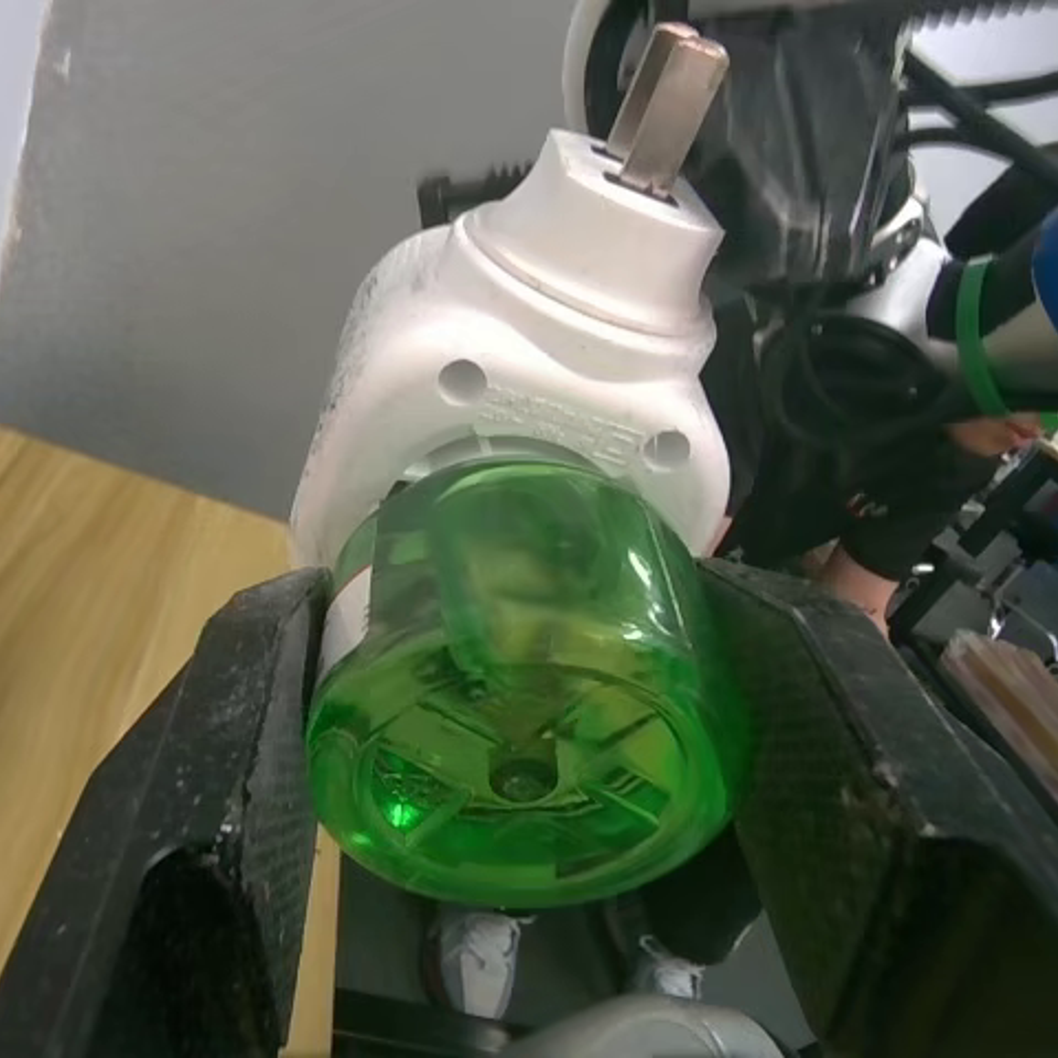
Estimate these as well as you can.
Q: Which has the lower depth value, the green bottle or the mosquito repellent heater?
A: The green bottle
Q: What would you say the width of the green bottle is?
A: 0.037 meters
